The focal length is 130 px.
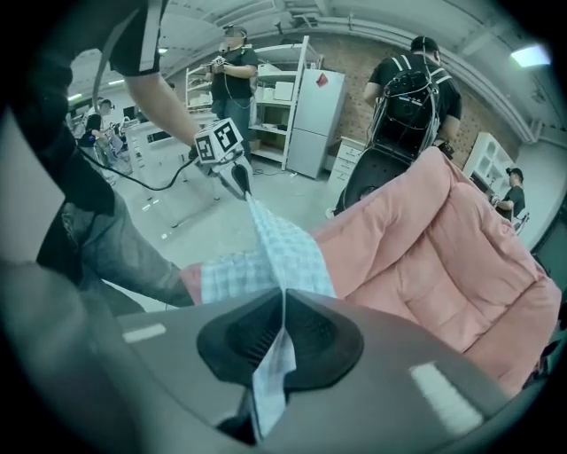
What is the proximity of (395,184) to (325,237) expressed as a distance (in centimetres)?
22.1

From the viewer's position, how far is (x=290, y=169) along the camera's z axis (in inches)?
82.28

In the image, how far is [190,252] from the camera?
2.661 ft

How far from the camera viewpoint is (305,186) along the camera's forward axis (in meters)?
1.782

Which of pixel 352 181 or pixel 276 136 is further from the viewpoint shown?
pixel 276 136

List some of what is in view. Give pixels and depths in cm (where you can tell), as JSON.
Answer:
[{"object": "brick wall", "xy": [355, 66]}, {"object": "white fridge", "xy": [315, 125], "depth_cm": 153.2}]

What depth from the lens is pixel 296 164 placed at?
1.979 meters

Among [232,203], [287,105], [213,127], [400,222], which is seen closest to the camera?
[213,127]

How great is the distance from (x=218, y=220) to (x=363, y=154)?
1162 millimetres

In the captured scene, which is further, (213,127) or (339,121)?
(339,121)

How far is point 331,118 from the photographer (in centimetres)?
139.9

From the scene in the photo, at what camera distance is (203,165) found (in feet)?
0.907

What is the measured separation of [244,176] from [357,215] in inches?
11.77

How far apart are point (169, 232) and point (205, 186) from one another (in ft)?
2.388

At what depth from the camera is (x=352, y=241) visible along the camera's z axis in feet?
0.847

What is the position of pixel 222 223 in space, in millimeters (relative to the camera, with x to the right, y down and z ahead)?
(-536, 19, 1052)

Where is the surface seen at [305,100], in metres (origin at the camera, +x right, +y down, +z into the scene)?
(0.235, -1.576, 1.387)

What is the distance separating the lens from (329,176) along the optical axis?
222.0 centimetres
